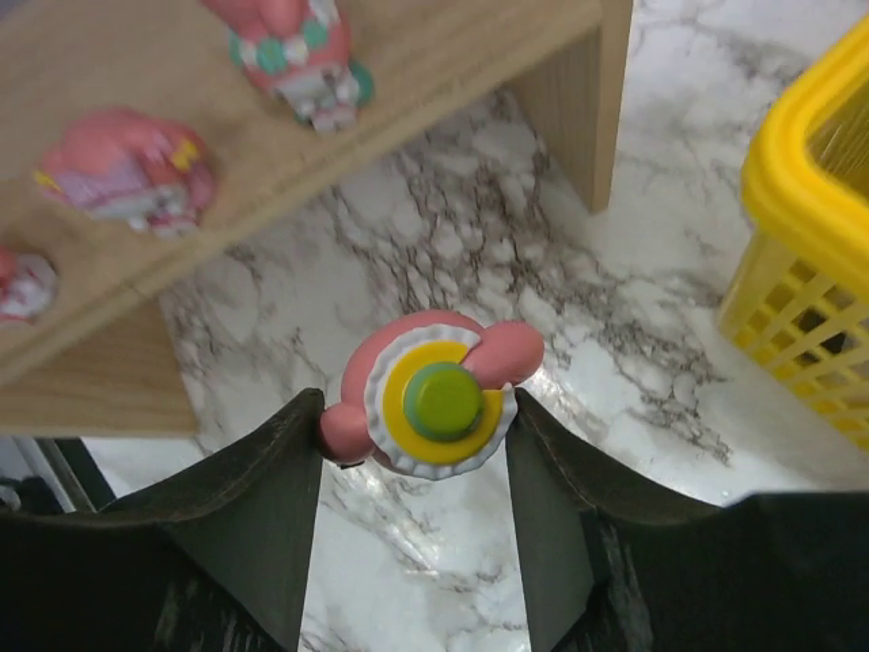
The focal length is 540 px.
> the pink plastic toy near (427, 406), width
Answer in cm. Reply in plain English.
The physical width of the pink plastic toy near (427, 406) comes out to 4.0 cm.
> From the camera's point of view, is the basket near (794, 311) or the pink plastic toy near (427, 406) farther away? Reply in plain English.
Of the two, the pink plastic toy near (427, 406) and the basket near (794, 311), the farther is the basket.
